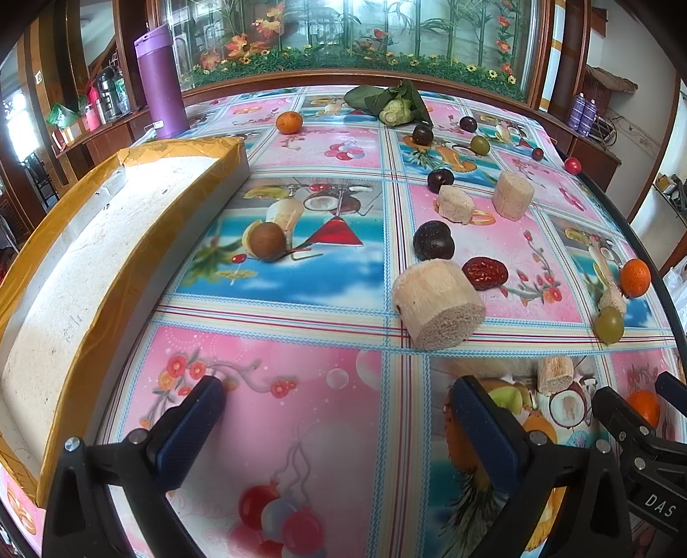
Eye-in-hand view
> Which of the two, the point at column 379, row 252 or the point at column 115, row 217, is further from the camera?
point at column 115, row 217
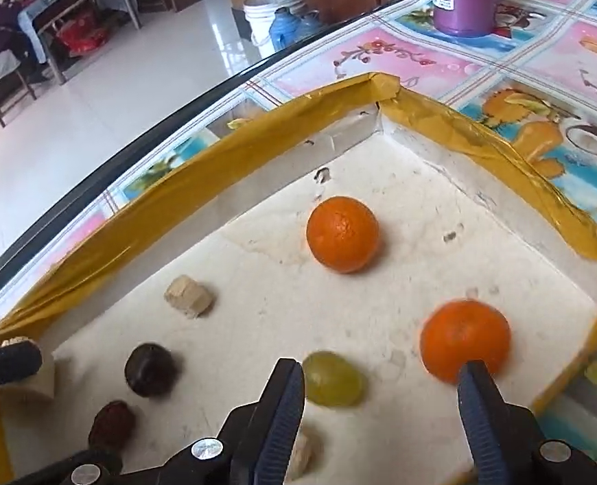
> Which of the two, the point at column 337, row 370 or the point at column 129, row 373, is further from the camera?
point at column 129, row 373
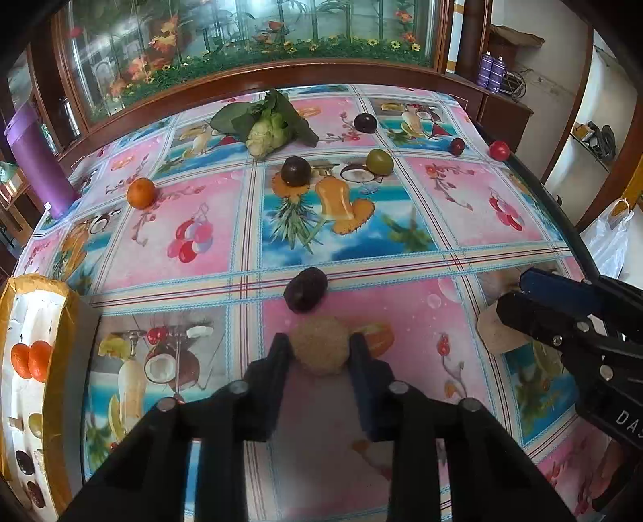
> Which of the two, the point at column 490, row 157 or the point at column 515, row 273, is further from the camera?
point at column 490, row 157
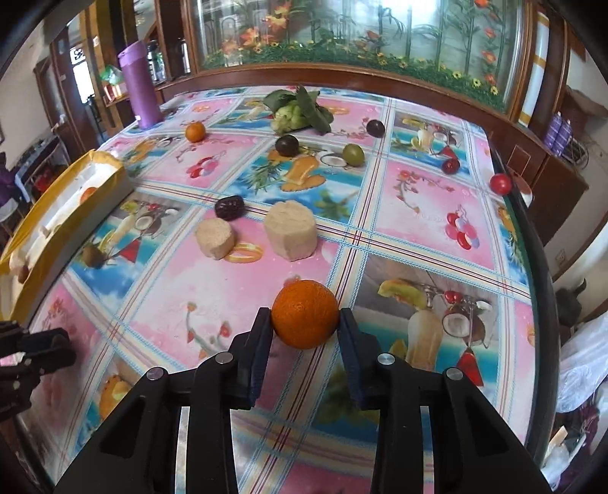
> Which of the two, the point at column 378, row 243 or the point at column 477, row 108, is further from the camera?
point at column 477, row 108
